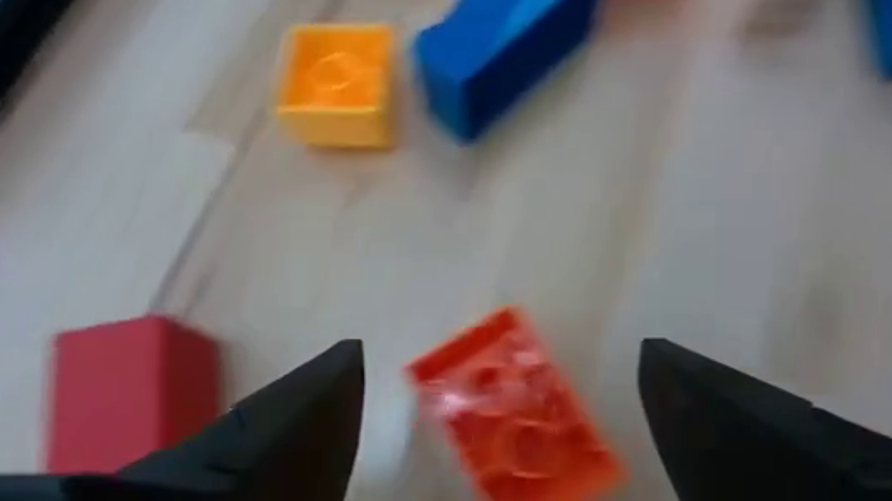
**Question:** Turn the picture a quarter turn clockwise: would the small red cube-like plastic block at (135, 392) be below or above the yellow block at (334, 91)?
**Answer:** above

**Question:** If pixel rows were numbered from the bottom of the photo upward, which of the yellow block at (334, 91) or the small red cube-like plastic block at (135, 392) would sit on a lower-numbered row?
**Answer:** the small red cube-like plastic block

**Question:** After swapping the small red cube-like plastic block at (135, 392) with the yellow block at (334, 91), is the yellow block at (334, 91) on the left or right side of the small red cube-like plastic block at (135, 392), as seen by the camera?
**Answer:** left

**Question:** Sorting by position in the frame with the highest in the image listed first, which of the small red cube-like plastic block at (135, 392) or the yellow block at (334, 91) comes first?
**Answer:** the yellow block

